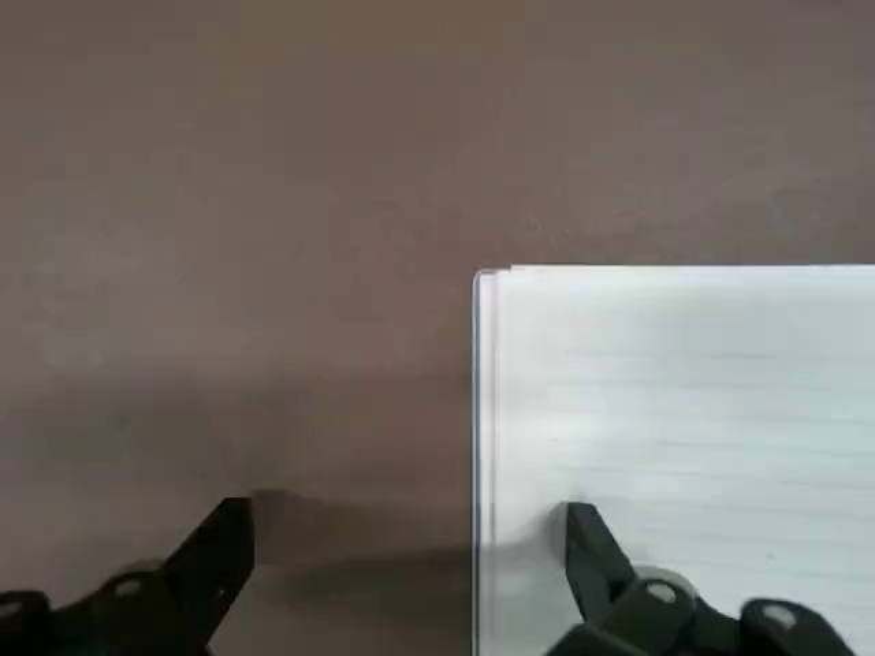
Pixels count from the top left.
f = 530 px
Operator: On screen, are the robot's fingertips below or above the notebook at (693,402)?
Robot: below
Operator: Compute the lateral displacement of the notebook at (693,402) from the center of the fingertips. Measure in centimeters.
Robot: right: 7.8
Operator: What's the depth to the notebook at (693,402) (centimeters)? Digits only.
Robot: 14.5
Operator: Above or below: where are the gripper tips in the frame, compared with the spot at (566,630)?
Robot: above
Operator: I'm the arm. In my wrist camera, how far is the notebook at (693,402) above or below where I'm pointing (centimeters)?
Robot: up: 3.3
